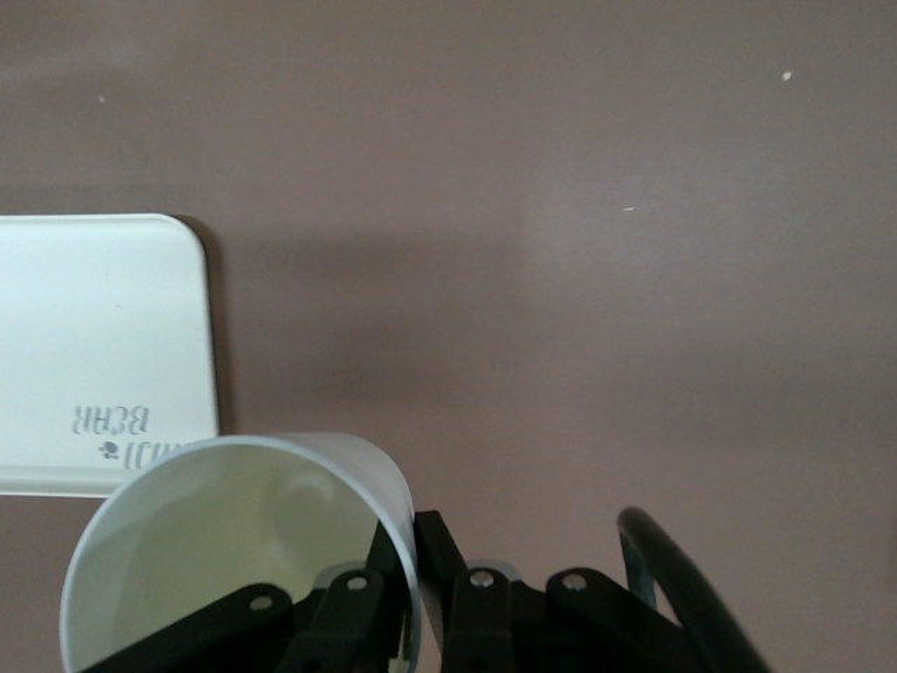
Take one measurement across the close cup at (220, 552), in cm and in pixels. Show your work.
Actual span ~ 8.6 cm
Edge pixels: (74, 553), (413, 552)
Span in pixels = sqrt((413 - 74)**2 + (553 - 552)**2) = 339 px
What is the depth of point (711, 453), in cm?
39.3
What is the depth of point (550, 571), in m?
0.42
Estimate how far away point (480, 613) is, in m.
0.10
